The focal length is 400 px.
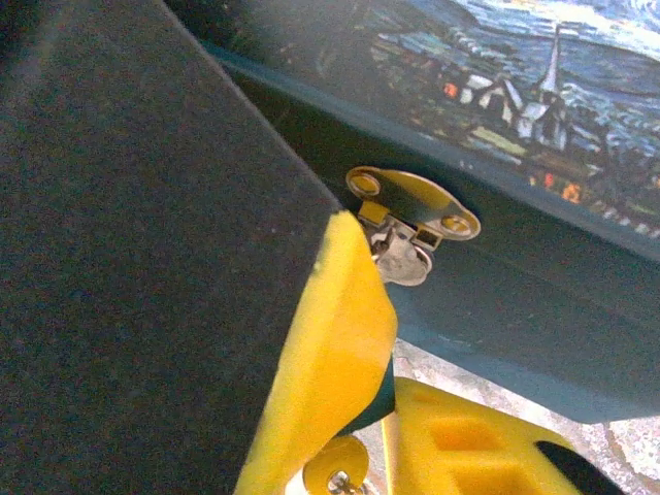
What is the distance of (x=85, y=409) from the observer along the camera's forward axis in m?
0.030

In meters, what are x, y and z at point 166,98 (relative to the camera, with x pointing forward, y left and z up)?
(0.032, 0.013, 0.012)

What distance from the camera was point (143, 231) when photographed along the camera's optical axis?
0.104 feet

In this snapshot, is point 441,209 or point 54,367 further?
point 441,209

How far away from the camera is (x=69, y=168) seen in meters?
0.029

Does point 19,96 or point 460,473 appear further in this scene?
point 460,473

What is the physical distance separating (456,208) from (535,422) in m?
0.114

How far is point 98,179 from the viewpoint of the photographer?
0.030 m

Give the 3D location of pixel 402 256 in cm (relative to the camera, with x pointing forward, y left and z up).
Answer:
(8.2, -1.4, -0.2)

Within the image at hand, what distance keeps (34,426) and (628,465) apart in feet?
0.629

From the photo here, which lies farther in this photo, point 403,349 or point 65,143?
point 403,349

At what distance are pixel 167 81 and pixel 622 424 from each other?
0.192 meters

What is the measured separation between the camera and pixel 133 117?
0.031m

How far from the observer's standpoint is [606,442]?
0.494 ft

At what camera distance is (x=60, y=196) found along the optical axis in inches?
1.12

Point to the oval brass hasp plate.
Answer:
(413, 201)

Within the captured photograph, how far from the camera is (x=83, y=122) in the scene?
0.029 m
